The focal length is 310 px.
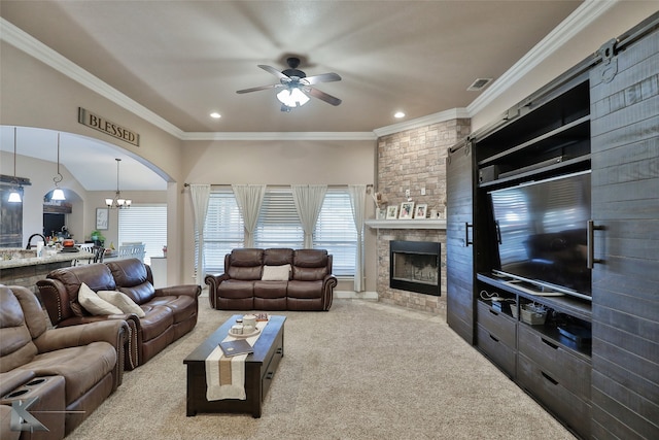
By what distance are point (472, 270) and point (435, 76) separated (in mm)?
2274

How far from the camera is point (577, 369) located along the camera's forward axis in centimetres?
201

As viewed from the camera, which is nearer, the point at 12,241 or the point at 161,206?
the point at 12,241

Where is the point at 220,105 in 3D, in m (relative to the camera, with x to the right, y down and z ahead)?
(-1.58, -1.67, 4.50)

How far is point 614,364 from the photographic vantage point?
1.71m

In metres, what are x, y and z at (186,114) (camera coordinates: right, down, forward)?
(-2.26, -1.66, 4.88)

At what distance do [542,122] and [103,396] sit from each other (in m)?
4.34

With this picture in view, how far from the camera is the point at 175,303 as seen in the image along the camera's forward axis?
146 inches

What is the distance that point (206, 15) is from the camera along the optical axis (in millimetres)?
2576

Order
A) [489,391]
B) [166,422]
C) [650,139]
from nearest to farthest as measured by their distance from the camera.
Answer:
[650,139]
[166,422]
[489,391]

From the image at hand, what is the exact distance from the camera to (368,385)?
2611mm

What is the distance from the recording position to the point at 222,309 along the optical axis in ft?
16.1

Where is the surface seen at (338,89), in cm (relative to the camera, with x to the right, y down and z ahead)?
(11, -166, 392)

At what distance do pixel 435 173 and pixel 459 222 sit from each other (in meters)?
1.34

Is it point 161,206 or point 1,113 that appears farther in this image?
point 161,206

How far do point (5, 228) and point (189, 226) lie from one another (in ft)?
16.0

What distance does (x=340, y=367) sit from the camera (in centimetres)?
296

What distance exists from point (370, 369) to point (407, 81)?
10.6 ft

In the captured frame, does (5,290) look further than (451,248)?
No

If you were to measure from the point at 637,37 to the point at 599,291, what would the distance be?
138cm

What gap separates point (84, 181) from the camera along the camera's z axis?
9.32 meters

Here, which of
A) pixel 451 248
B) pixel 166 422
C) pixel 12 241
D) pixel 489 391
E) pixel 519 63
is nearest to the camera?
pixel 166 422

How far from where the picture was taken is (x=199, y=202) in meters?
5.91
